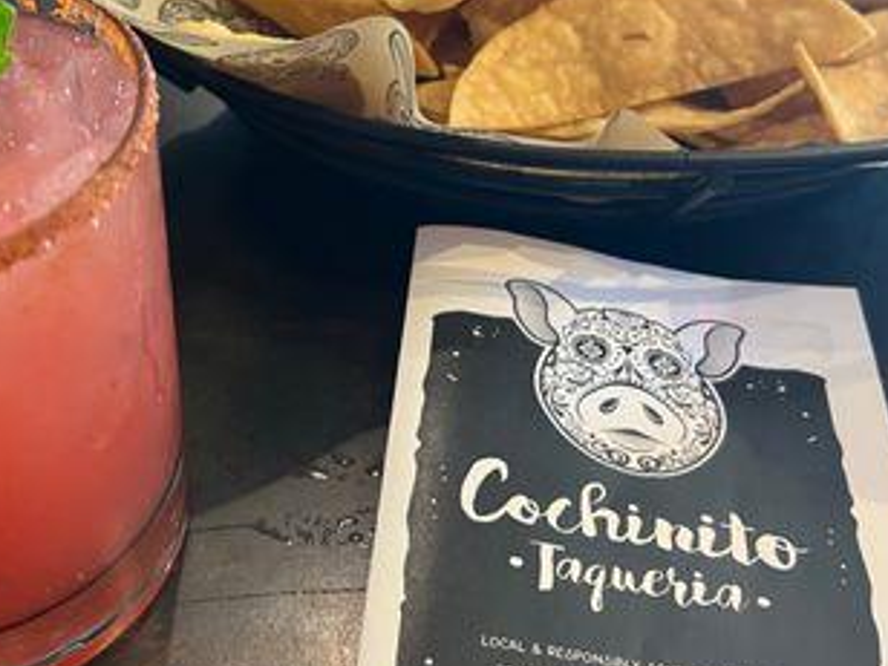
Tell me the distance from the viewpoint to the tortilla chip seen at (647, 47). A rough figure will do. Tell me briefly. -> Roughly 500 mm.
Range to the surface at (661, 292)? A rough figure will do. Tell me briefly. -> Its depth is about 469 mm.
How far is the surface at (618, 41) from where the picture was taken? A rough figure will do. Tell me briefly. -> It's 502 mm away.
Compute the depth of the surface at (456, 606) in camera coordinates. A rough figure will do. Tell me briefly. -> It's about 405 mm away.
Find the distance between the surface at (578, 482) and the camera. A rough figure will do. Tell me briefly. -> About 429 mm.
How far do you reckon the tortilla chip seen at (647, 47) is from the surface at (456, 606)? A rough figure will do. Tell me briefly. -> Around 164 mm, point to point.
